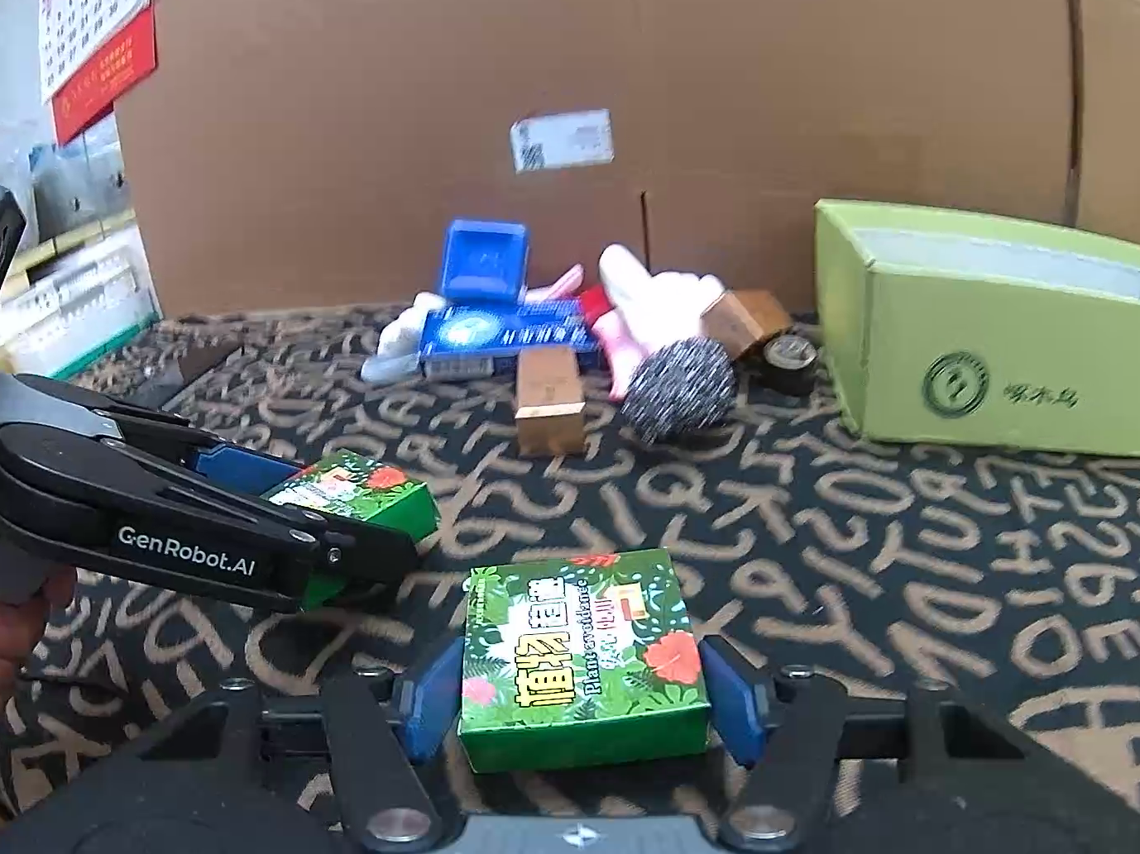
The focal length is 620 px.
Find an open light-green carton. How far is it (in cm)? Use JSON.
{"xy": [1027, 350], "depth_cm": 23.0}
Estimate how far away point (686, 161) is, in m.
0.407
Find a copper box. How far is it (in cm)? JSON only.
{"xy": [551, 404], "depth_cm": 28.2}
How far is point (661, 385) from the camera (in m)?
0.273
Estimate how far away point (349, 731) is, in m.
0.075
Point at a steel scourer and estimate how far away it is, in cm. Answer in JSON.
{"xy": [679, 388], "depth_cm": 27.3}
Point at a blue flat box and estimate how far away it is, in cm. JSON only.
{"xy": [505, 338], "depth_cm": 37.2}
